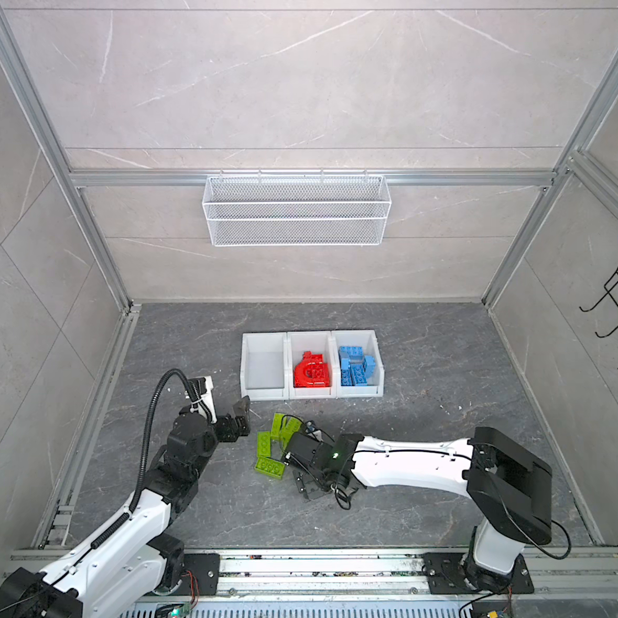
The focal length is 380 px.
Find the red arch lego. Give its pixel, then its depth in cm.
(311, 370), 101.5 cm
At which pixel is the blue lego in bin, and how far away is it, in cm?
(347, 377), 102.1 cm
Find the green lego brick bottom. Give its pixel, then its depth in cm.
(268, 465), 87.2 cm
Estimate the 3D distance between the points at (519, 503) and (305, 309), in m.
0.851
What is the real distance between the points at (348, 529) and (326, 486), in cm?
19.6
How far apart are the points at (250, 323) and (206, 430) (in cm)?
57.7
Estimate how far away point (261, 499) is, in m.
0.845
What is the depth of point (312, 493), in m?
0.755
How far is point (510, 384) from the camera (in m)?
1.048
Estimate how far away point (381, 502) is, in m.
0.843
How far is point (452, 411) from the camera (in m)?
0.989
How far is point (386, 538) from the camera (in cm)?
79.8
